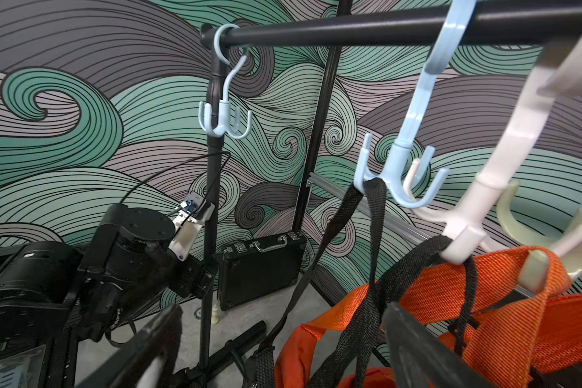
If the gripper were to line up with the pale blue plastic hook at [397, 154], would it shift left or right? right
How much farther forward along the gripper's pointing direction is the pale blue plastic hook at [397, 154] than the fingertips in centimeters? approximately 10.4 cm
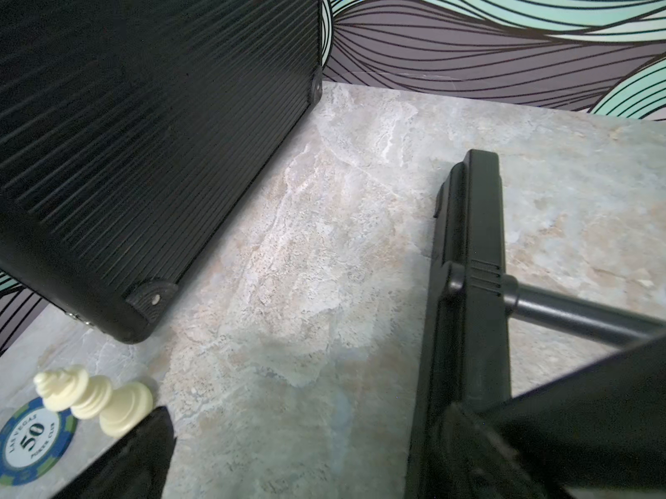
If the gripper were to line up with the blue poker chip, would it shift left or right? left
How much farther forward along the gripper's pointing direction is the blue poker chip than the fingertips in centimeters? approximately 3.3 cm
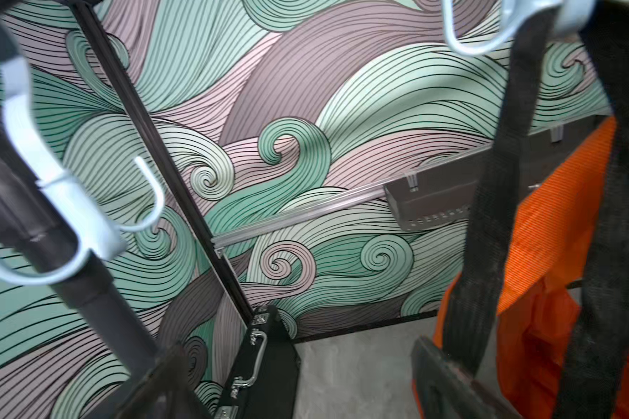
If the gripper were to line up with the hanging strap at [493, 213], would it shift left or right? right
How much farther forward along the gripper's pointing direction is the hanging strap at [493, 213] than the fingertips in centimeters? approximately 4.5 cm
